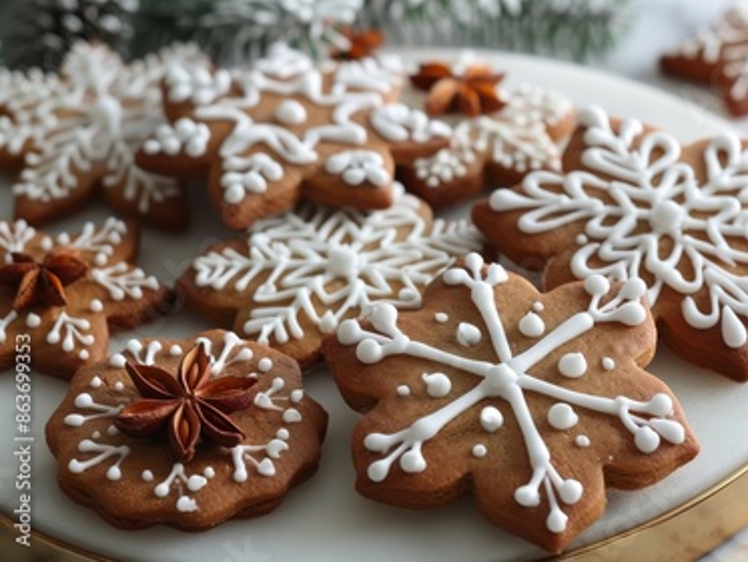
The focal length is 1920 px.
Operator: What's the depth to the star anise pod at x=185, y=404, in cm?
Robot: 38.2 cm
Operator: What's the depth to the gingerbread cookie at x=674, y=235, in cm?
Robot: 42.3 cm
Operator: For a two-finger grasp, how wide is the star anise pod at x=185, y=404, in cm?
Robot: 2.8 cm
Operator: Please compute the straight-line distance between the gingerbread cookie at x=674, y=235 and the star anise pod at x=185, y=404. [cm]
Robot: 11.4 cm
